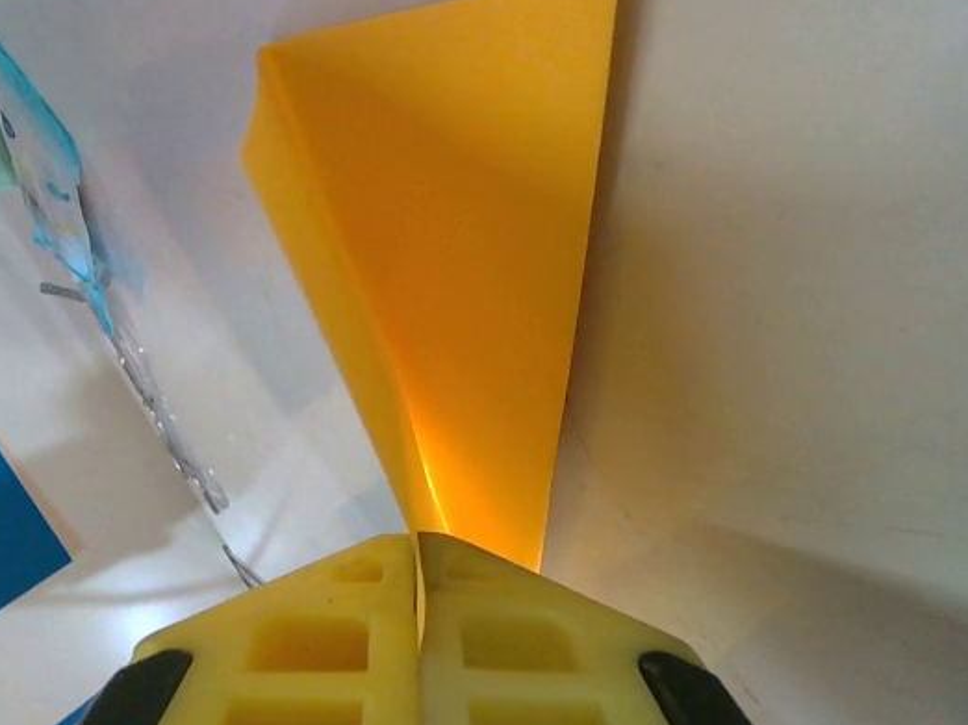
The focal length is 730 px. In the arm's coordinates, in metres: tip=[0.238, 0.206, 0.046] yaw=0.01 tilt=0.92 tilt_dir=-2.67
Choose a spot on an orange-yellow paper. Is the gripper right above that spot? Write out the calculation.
Orange-yellow paper: at (423, 141)
Going straight down, the gripper lands at: (603, 417)
Offset right in the picture ~ -0.029 m
Offset up in the picture ~ 0.038 m
Picture right, in the arm's axes = (cos(yaw), sin(yaw)) = (cos(0.01), sin(0.01)) = (1.000, 0.010)
Picture up, in the arm's axes = (-sin(yaw), cos(yaw)) = (-0.010, 1.000)
Move = offset right * picture right + offset up * picture up = -0.029 * (1.000, 0.010) + 0.038 * (-0.010, 1.000) = (-0.029, 0.038) m
Target = tip + move = (0.238, 0.206) + (-0.029, 0.038) = (0.209, 0.244) m
Length of the move = sqrt((-0.029)**2 + 0.038**2) = 0.048 m
Lined up (within 0.02 m)? 0.048 >= 0.02, so no
